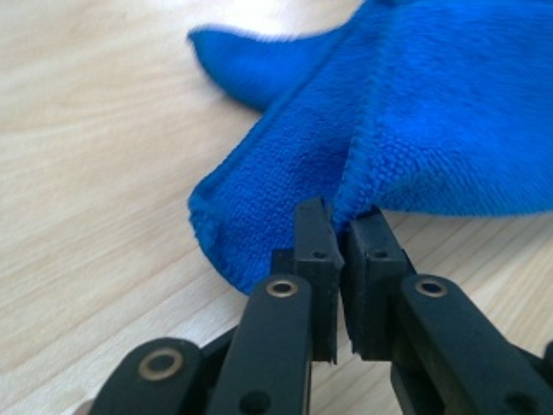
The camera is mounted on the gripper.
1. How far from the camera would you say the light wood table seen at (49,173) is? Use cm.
16 cm
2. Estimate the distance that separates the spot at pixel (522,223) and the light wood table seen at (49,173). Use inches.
8 in
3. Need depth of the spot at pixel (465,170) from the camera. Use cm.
10 cm
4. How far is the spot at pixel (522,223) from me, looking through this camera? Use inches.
6 in
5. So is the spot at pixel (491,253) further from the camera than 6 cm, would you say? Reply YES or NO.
YES
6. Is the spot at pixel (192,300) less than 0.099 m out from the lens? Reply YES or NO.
NO
